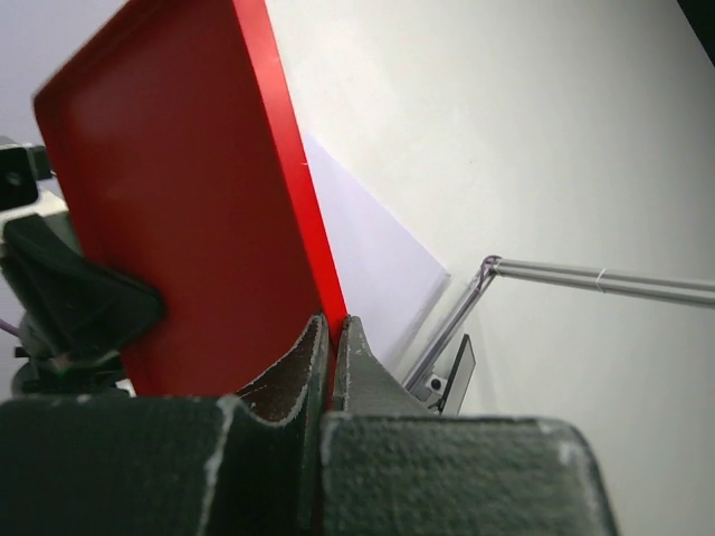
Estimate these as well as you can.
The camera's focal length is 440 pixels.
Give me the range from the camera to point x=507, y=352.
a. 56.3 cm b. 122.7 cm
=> b
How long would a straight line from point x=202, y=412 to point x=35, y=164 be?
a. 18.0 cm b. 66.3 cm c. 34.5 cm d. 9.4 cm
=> c
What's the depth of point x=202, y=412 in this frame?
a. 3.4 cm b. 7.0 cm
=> a
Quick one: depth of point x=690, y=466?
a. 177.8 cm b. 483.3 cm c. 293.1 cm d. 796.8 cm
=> a
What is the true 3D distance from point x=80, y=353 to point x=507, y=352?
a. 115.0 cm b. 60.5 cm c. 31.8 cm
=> a
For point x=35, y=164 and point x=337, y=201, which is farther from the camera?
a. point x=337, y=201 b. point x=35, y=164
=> a
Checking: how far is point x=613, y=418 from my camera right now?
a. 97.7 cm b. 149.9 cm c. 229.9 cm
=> b
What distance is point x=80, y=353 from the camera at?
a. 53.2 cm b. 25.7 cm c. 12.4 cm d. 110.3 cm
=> b
